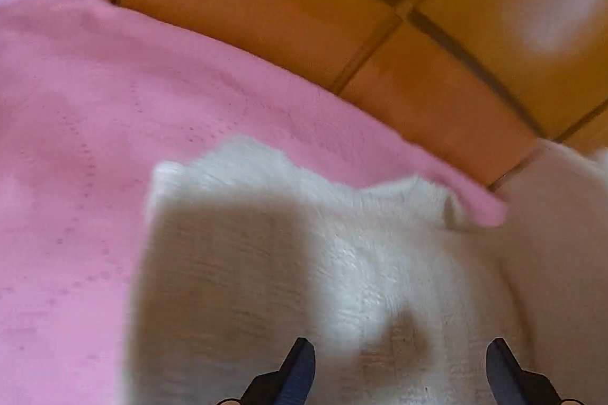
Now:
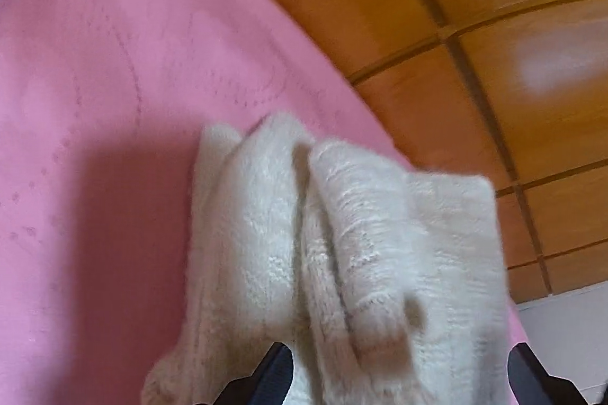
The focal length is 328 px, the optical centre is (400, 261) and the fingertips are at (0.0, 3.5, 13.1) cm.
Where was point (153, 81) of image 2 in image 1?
[104, 148]
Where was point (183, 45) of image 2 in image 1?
[128, 110]
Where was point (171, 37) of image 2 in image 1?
[115, 107]
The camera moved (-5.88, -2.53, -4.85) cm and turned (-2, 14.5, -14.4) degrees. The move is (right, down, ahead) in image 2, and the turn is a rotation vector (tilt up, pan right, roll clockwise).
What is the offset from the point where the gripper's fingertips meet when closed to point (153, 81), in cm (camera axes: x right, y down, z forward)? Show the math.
Same point in image 1: (104, 148)
Lens distortion: too large to triangulate
Estimated depth ≈ 14.0 cm
Right of the camera ≈ -15.9 cm
Down from the camera ≈ -11.6 cm
Offset = (right, down, depth) − fingertips = (-15.9, -11.6, 14.0) − (0.0, 3.5, 13.1) = (-15.9, -15.1, 0.9) cm
Between the fingers? no
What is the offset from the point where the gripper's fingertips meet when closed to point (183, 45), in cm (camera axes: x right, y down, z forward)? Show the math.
Same point in image 1: (128, 110)
Lens distortion: too large to triangulate
Estimated depth ≈ 16.4 cm
Right of the camera ≈ -16.3 cm
Down from the camera ≈ -16.3 cm
Offset = (right, down, depth) − fingertips = (-16.3, -16.3, 16.4) − (0.0, 3.5, 13.1) = (-16.3, -19.8, 3.3) cm
Between the fingers? no
